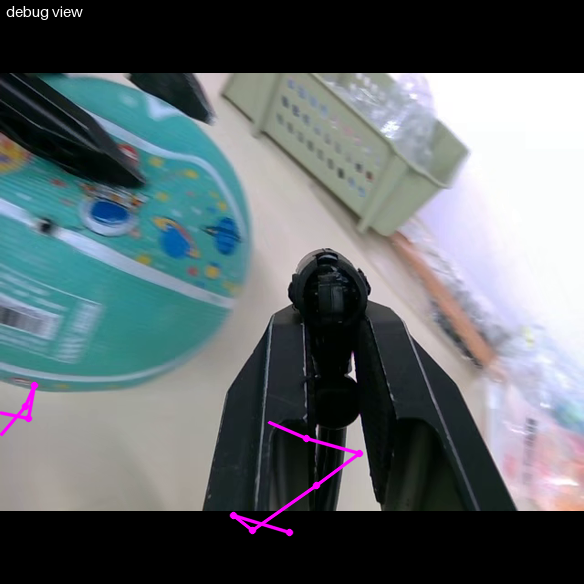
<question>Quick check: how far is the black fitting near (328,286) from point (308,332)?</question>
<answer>Roughly 1.3 cm</answer>
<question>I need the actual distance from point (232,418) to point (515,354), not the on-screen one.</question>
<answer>Roughly 50.4 cm</answer>
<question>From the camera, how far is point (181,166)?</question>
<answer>Roughly 16.9 cm</answer>
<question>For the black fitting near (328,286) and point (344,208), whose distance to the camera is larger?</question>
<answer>Point (344,208)</answer>
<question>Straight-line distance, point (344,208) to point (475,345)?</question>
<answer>Roughly 24.9 cm</answer>
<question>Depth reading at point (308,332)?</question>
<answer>Roughly 8.0 cm</answer>
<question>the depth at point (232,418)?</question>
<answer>Roughly 6.2 cm</answer>
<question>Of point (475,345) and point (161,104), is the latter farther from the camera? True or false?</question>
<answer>False</answer>
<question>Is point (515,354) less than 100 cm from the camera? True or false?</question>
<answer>True</answer>
